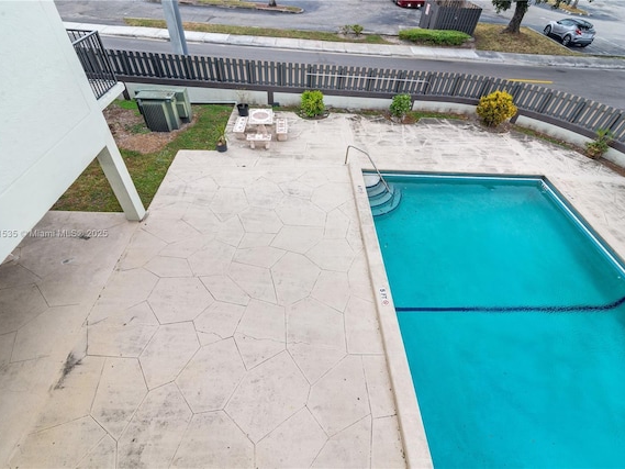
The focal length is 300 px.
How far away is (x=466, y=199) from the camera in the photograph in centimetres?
976

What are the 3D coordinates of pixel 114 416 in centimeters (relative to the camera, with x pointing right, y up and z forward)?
(-295, -273, 463)

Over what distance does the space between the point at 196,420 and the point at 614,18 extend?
5107cm

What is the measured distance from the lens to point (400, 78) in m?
12.4

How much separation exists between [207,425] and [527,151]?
43.5 ft

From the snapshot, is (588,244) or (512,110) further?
(512,110)

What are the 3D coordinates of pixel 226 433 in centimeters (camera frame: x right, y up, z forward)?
(-126, -294, 453)

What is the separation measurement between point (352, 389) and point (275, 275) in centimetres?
272

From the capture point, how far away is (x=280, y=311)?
5983mm

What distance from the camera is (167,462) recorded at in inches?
167

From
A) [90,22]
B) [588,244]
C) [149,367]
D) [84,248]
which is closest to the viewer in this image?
[149,367]

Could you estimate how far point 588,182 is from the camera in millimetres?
10059

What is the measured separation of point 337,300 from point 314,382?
5.45 feet

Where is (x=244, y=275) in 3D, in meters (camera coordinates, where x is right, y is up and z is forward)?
(-1.45, -0.87, 6.56)

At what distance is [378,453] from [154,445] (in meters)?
3.22

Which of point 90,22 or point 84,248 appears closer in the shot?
point 84,248

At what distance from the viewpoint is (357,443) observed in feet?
14.8

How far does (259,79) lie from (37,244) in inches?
366

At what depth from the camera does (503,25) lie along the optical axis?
24.1 meters

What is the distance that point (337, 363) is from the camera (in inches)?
209

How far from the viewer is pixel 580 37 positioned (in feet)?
69.0

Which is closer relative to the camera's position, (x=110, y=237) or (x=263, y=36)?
(x=110, y=237)

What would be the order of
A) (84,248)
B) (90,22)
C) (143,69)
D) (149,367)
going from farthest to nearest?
(90,22), (143,69), (84,248), (149,367)
